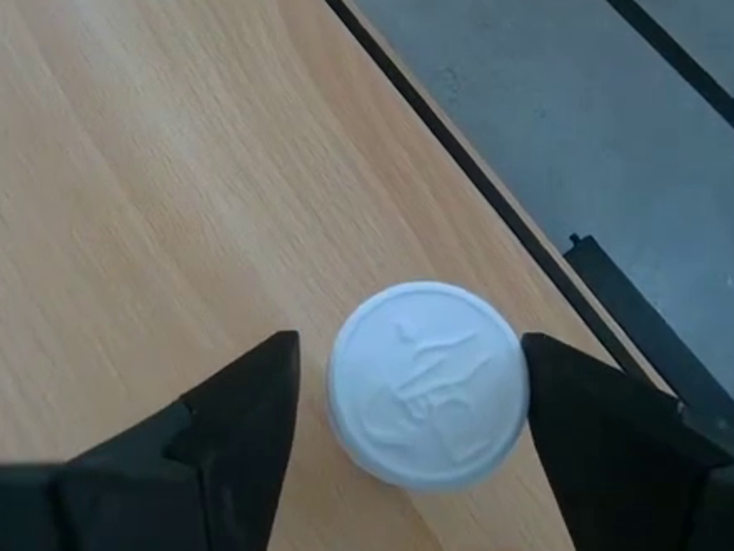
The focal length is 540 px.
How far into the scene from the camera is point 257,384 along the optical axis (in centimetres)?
8.1

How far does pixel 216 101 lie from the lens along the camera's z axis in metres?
0.195

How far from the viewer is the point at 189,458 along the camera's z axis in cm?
5.9

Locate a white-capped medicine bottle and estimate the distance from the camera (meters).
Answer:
(427, 381), 0.093 meters

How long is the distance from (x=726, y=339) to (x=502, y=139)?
0.596 m

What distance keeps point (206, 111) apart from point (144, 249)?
0.186ft

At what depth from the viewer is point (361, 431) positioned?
9.1 cm

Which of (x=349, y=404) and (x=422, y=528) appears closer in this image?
(x=349, y=404)

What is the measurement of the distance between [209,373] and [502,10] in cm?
134.1

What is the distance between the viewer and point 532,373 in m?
0.099

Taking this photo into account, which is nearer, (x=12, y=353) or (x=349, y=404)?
(x=349, y=404)

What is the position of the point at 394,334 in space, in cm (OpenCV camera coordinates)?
(0.5, 1.1, 9.6)

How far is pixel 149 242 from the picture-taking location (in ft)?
0.578

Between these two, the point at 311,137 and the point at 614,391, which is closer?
the point at 614,391

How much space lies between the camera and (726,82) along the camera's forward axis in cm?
130.4

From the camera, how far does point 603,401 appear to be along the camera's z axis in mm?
77

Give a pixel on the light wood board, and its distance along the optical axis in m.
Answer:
[75, 192], 0.178 m

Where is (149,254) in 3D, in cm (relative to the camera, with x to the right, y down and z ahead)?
(-7.2, -0.7, 17.5)

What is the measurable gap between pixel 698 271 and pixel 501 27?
2.282 feet
